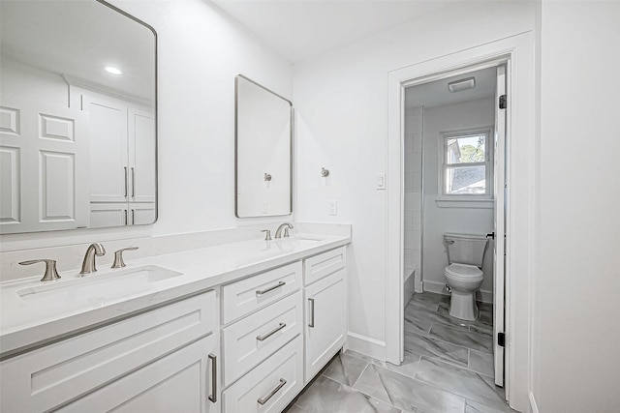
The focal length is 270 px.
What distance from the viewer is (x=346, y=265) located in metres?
2.07

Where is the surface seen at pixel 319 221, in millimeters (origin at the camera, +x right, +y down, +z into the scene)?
(78, 131, 2283)

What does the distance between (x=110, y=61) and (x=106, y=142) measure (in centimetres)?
38

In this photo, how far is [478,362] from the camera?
1947 millimetres

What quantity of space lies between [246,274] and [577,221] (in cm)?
151

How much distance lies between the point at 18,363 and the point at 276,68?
2.25 meters

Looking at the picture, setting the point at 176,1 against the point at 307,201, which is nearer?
the point at 176,1

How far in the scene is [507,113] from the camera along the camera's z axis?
1586 millimetres

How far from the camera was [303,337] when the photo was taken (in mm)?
1578

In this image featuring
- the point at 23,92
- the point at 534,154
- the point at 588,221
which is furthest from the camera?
the point at 534,154

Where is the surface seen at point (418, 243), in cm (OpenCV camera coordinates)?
(140, 48, 349)

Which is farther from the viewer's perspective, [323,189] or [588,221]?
[323,189]

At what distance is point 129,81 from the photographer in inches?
51.7

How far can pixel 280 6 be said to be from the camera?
172 centimetres

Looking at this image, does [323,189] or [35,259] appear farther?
[323,189]

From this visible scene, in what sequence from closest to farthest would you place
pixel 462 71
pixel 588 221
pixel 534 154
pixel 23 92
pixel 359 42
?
pixel 23 92 → pixel 588 221 → pixel 534 154 → pixel 462 71 → pixel 359 42

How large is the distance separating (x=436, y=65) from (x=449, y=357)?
2.09m

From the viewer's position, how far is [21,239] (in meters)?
1.02

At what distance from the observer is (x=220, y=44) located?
1.76 m

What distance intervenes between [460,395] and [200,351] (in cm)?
157

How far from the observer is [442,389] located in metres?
1.67

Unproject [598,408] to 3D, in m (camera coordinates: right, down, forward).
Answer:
(1.27, 0.89, 1.19)

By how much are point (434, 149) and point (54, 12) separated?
3.56m
